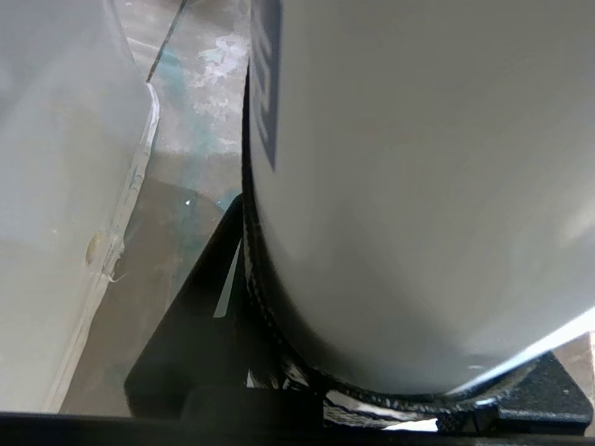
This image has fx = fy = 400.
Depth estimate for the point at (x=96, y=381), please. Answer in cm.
Around 21.1 cm.
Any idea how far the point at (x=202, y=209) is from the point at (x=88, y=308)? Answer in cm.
Around 8.8 cm.
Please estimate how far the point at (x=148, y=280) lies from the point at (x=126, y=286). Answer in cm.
About 1.2 cm apart.
